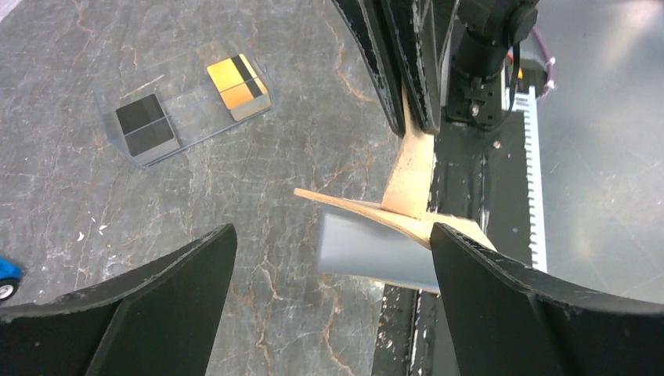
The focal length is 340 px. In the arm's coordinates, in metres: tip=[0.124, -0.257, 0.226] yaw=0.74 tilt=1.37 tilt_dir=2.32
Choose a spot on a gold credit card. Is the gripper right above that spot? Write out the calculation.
Gold credit card: pixel (240, 88)
Going straight down, the gripper lands at: (335, 241)
Offset right in the image ~ -0.136 m
Offset up in the image ~ 0.273 m
Image right, in the arm's axes = (cos(yaw), sin(yaw)) = (cos(0.74), sin(0.74)) = (0.738, 0.674)
Image up, in the arm's axes = (-sin(yaw), cos(yaw)) = (-0.674, 0.738)
Move = offset right * image right + offset up * image up = -0.136 * (0.738, 0.674) + 0.273 * (-0.674, 0.738) = (-0.284, 0.110) m
New position = tip + move = (0.124, -0.257) + (-0.284, 0.110) = (-0.160, -0.147) m
Distance to move = sqrt((-0.284)**2 + 0.110**2) = 0.305 m
Lined up (within 0.02 m)? 0.305 >= 0.02, so no
